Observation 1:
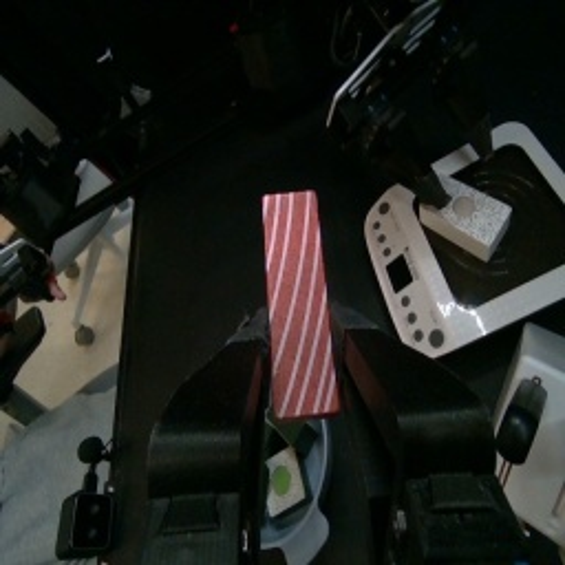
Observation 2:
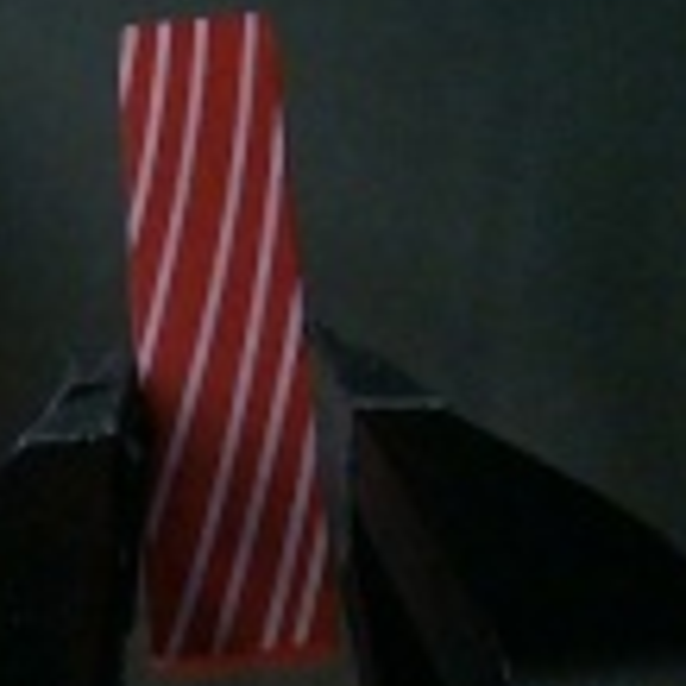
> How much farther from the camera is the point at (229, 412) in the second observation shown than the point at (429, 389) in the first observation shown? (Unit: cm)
5.0 centimetres.
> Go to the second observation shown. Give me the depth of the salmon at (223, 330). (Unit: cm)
Approx. 13.1 centimetres.
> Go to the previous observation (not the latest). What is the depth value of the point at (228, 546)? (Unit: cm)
Approx. 6.5 centimetres.
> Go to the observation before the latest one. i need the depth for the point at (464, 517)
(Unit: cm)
Approx. 6.6 centimetres.
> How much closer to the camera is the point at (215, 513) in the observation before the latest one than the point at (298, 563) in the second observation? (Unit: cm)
5.9 centimetres.
